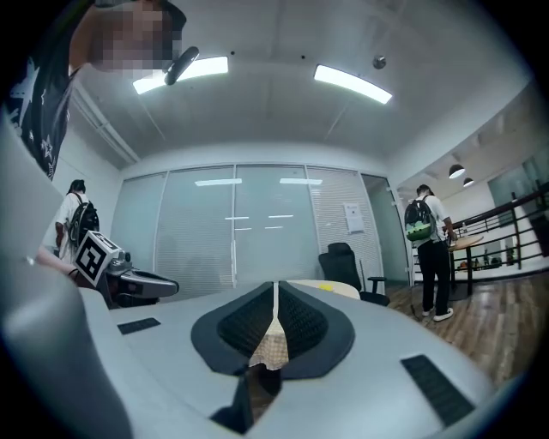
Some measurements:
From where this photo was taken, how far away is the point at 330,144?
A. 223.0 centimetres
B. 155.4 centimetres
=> A.
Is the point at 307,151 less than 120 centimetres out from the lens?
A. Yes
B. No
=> B.
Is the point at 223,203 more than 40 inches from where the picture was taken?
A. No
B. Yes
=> B.
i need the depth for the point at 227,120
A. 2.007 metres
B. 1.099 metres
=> A.
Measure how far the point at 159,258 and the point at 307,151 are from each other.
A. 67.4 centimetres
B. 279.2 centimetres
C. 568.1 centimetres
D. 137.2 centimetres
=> B.
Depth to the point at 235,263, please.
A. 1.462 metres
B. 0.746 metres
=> A.
